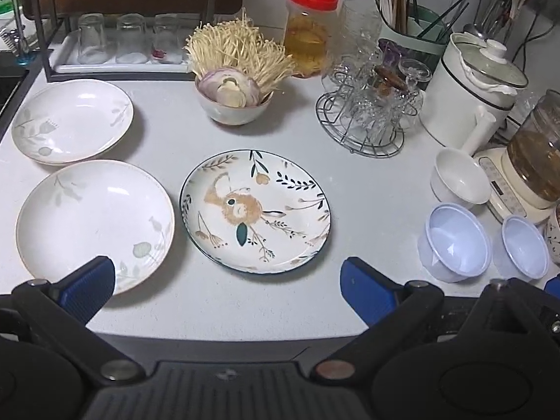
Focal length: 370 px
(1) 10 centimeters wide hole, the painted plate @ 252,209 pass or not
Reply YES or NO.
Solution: NO.
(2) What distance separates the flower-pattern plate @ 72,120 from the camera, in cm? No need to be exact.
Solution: 53 centimeters.
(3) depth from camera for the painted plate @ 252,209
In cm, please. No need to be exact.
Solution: 46 centimeters.
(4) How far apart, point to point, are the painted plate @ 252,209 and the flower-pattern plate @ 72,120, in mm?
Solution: 307 millimeters.
